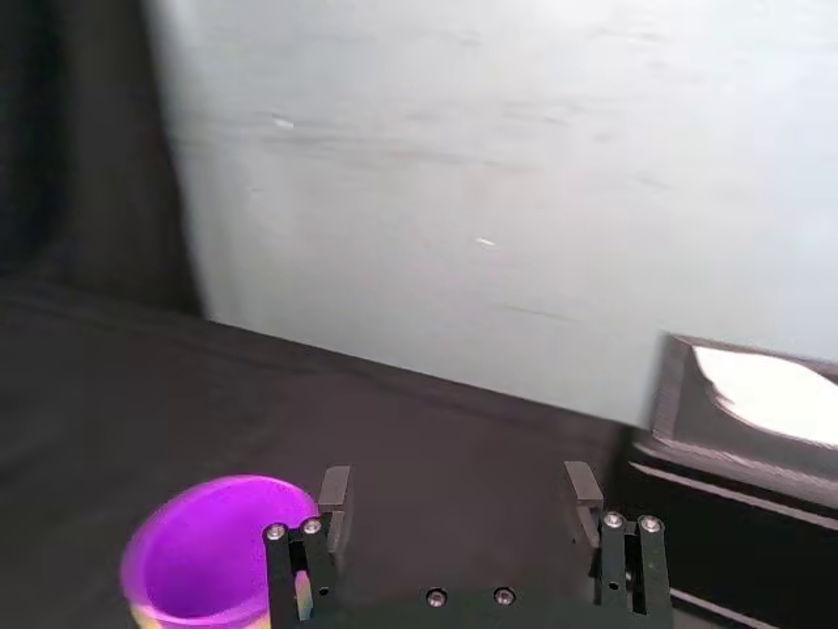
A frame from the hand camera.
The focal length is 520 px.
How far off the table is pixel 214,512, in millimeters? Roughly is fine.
93mm

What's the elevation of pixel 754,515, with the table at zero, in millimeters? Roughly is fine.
77mm

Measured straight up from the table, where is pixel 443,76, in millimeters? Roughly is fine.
237mm

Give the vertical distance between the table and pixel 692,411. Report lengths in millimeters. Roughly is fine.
95mm

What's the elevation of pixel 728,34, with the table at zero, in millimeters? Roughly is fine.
271mm

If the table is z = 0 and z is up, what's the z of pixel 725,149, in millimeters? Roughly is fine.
171mm

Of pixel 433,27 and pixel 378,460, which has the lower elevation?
pixel 378,460

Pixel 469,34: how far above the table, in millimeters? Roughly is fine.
280mm

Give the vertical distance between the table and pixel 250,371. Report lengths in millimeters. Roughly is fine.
0mm

